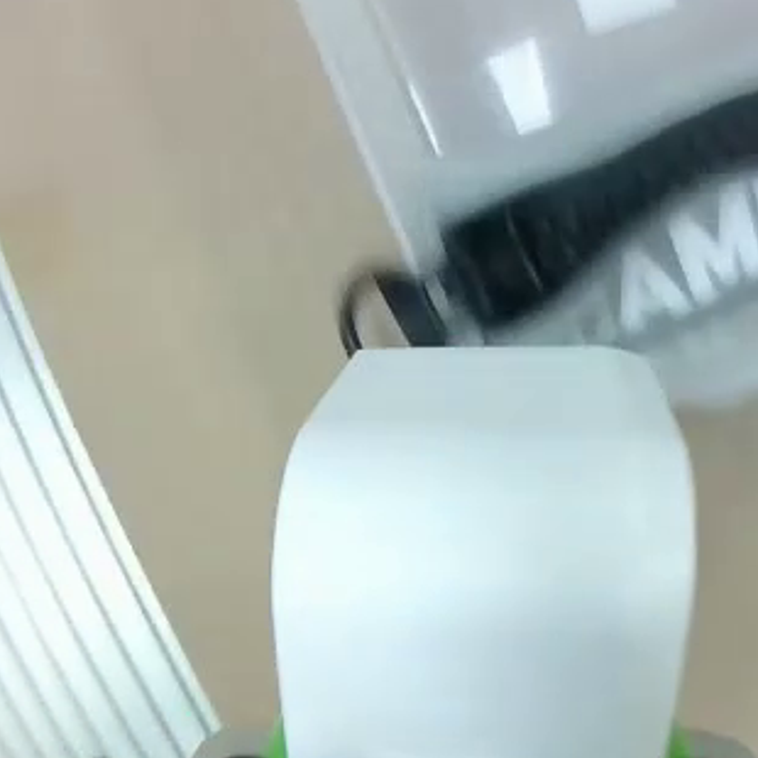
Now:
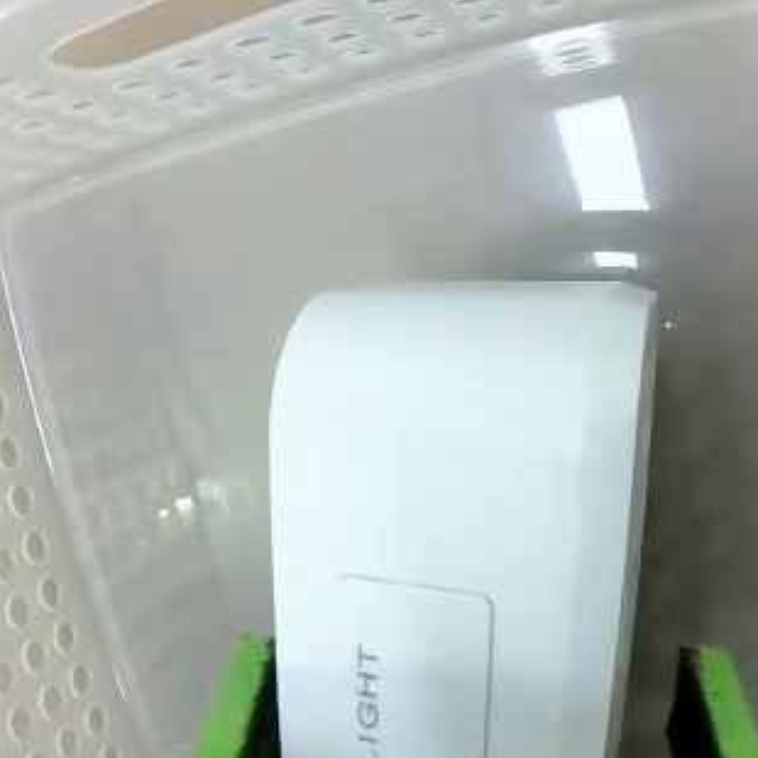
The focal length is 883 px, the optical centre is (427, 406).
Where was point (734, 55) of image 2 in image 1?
out of view
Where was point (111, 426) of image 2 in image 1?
out of view
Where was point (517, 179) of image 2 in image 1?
out of view
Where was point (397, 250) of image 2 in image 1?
out of view
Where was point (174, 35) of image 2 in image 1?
out of view
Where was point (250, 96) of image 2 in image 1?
out of view
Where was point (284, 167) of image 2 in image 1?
out of view
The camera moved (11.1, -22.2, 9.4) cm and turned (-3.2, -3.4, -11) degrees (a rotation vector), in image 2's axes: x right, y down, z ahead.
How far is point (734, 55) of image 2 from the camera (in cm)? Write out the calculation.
Same point in image 1: out of view, so can't triangulate
Depth ~ 15.4 cm
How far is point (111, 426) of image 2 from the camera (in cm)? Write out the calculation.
Same point in image 1: out of view, so can't triangulate
Depth ~ 20.2 cm
